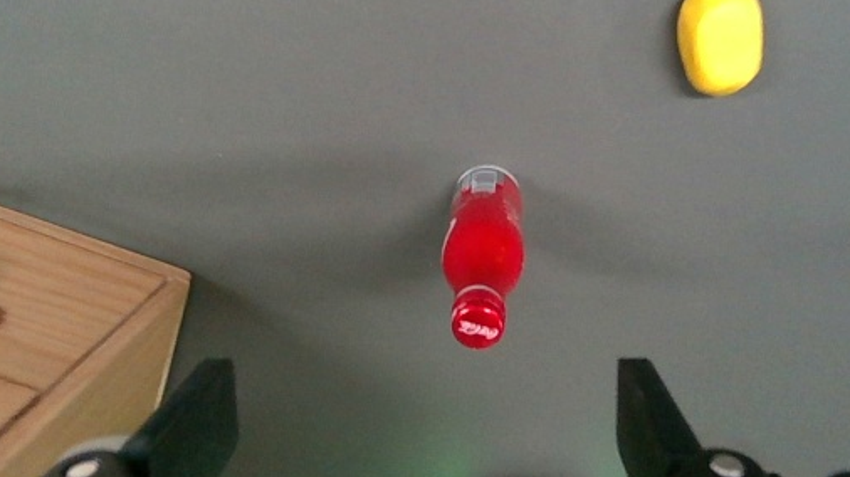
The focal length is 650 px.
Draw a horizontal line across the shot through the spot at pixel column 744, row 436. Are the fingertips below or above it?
Above.

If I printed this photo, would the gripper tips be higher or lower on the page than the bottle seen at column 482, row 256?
Lower.

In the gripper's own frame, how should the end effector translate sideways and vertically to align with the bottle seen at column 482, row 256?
Right by 0.022 meters / down by 0.036 meters.

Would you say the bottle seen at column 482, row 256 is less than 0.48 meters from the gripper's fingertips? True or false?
True.

